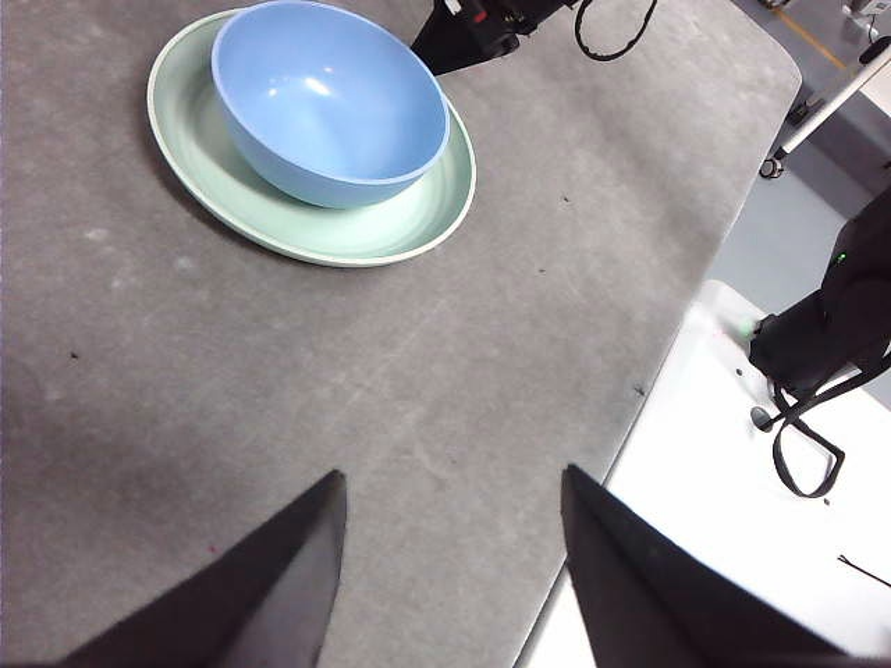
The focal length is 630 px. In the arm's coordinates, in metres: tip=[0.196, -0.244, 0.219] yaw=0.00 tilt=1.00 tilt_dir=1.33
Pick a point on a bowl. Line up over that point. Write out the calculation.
Bowl: at (327, 98)
Going straight down, the gripper lands at: (305, 643)
Offset right in the picture ≈ -0.031 m, ignoring height (the point only appears right of the landing spot because of the viewpoint)
Offset up in the picture ≈ 0.325 m
Picture right, in the arm's axes = (cos(yaw), sin(yaw)) = (cos(0.00), sin(0.00)) = (1.000, 0.000)
Picture up, in the arm's axes = (-sin(yaw), cos(yaw)) = (0.000, 1.000)
Move = offset right * picture right + offset up * picture up = -0.031 * (1.000, 0.000) + 0.325 * (0.000, 1.000) = (-0.031, 0.325) m
Goal = tip + move = (0.196, -0.244) + (-0.031, 0.325) = (0.165, 0.081) m
Length of the move = sqrt((-0.031)^2 + 0.325^2) = 0.326 m
Lined up before the move (within 0.02 m)? 0.326 >= 0.02, so no
